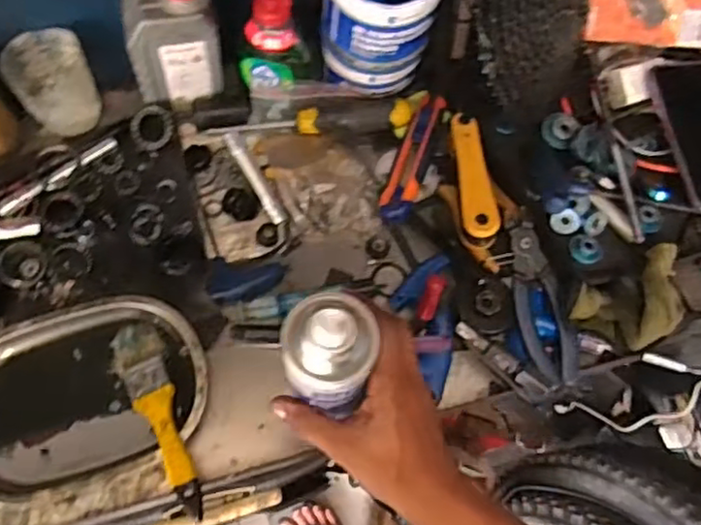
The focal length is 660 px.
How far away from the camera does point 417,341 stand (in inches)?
22.92

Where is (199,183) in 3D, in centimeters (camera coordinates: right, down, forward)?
(-15.3, -8.0, 65.8)

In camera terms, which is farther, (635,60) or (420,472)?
(635,60)

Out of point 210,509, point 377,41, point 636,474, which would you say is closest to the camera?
point 377,41

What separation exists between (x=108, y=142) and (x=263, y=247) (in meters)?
0.189

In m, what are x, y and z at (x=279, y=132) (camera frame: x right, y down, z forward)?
(-0.072, -0.132, 0.665)

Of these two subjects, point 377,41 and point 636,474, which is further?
point 636,474

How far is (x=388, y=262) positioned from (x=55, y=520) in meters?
0.373

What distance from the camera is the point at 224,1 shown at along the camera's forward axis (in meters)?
0.630

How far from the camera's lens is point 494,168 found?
64.8 centimetres

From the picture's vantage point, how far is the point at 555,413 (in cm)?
118.9

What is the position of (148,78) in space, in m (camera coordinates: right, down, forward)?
(-0.192, -0.175, 0.614)

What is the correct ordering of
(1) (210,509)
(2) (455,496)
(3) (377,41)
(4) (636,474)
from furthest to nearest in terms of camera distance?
(4) (636,474) > (1) (210,509) > (3) (377,41) > (2) (455,496)

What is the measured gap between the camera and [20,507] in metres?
0.539

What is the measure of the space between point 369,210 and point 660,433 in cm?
83.7

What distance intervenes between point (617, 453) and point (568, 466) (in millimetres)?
77

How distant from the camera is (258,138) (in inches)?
26.39

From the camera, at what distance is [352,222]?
0.644 m

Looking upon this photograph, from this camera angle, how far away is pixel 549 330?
60.6 centimetres

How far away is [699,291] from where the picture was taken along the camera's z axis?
2.220 feet

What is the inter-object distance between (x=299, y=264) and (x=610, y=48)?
1.233 feet

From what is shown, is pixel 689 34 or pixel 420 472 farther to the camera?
pixel 689 34

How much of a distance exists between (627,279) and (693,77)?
23.8 cm
